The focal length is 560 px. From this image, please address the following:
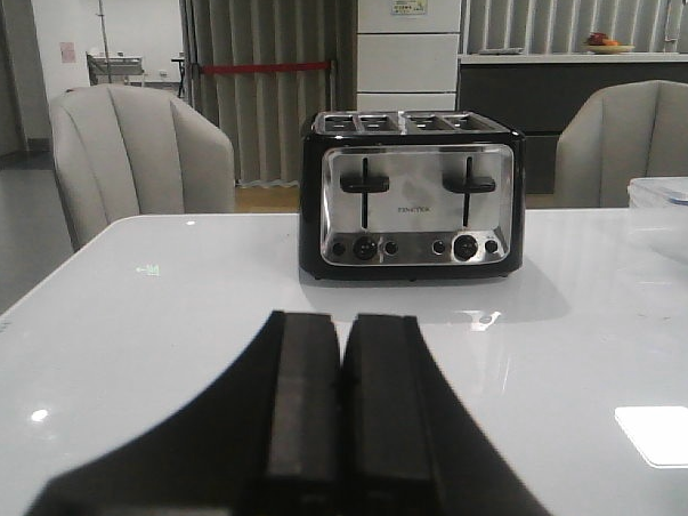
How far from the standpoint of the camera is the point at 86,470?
66mm

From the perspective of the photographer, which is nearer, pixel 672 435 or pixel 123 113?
pixel 672 435

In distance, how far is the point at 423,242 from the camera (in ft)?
2.094

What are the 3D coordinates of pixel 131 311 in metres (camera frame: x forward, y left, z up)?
(0.604, 0.226, -0.056)

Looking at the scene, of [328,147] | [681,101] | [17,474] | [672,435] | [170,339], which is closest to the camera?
[17,474]

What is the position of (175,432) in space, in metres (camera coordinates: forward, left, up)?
(0.075, 0.022, -0.023)

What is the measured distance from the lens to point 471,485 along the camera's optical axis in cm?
7.1

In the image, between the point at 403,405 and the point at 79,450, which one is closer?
the point at 403,405

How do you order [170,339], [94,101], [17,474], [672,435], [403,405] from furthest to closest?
[94,101] > [170,339] > [672,435] > [17,474] > [403,405]

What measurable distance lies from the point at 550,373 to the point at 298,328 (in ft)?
1.399

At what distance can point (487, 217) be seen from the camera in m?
0.631

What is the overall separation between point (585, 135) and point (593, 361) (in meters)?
1.288

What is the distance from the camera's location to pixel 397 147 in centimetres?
59.9

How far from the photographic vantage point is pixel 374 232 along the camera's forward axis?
0.636 meters

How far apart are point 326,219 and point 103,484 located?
0.564 m

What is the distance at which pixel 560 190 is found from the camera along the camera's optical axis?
1.671 meters

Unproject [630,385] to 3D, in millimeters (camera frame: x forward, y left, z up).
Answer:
(468, -234, -104)

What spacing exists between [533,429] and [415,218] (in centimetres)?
27.9

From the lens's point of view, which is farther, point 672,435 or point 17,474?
point 672,435

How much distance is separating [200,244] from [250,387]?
2.421 feet

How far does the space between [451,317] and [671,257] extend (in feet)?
1.160

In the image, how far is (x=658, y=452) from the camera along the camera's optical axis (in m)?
0.394

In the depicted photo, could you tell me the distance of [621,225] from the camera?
86.7 cm
